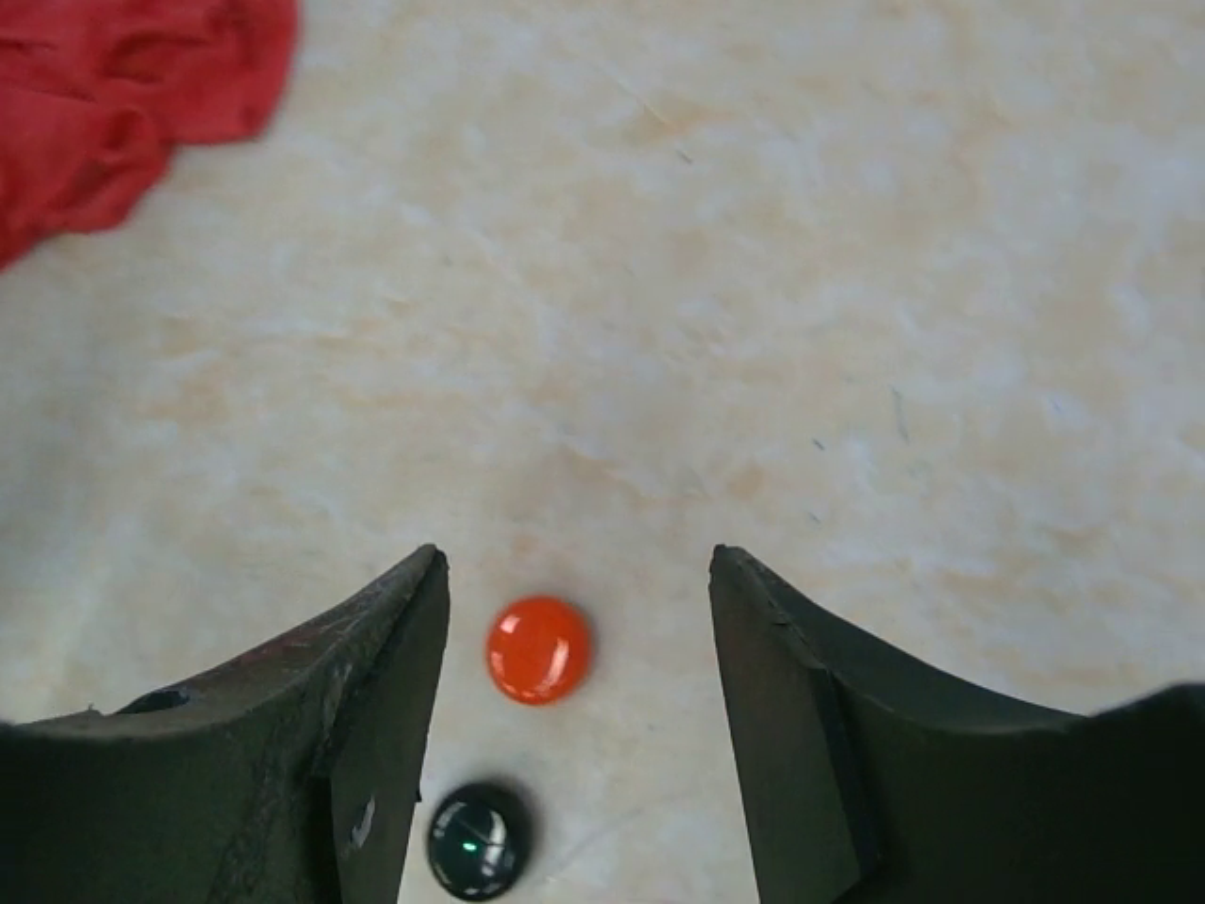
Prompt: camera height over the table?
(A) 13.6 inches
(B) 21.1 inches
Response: A

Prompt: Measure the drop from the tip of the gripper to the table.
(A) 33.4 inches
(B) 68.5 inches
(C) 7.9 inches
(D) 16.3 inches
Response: C

